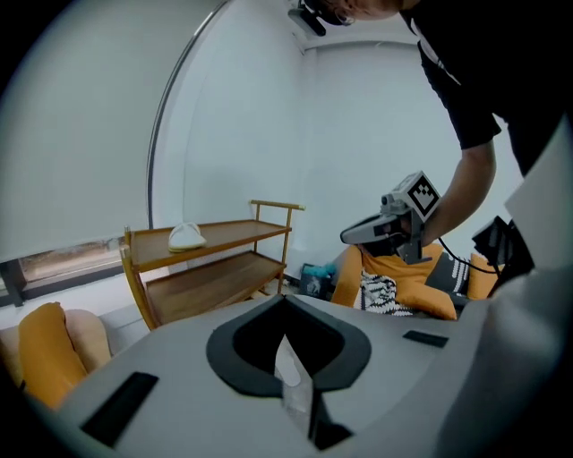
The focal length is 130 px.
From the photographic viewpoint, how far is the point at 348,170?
1031mm

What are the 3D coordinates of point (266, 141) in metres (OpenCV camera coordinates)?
(-0.132, -0.607, 0.839)

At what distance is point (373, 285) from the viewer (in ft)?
2.216

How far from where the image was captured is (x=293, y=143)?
1.108m

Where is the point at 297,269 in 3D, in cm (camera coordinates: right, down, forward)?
(12.2, 40.6, 130.7)

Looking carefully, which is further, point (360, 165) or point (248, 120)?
point (360, 165)

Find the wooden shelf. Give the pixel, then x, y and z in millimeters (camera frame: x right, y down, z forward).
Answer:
(216,259), at (-394, 177, 714)

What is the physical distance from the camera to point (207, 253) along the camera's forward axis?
34.3cm

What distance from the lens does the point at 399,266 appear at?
72.1 cm

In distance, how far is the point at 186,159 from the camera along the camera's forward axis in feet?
1.522

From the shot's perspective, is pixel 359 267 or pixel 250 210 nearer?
pixel 359 267

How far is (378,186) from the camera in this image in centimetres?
94.8

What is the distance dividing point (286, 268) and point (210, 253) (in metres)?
1.086

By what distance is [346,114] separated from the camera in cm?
93.8

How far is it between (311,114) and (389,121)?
2.372ft

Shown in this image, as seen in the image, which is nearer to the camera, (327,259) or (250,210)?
(250,210)

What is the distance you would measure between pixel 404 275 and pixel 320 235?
72.1cm

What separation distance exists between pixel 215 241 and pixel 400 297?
2.889ft
